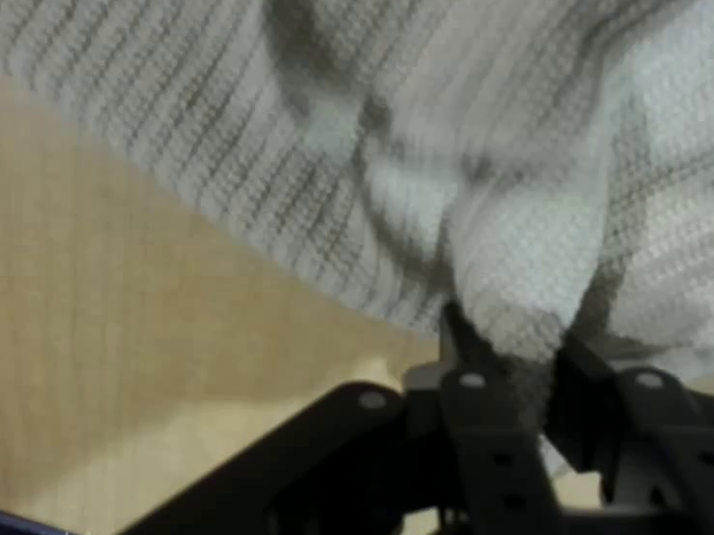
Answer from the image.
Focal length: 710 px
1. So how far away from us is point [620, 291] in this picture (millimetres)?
157 millimetres.
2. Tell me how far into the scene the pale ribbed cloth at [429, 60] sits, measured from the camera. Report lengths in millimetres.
154 millimetres.
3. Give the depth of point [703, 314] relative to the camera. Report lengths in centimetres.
15.5 centimetres.
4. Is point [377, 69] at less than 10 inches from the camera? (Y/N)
Y.
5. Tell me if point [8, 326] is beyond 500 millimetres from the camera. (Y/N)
N.
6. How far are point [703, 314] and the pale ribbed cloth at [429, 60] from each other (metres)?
0.082 metres.
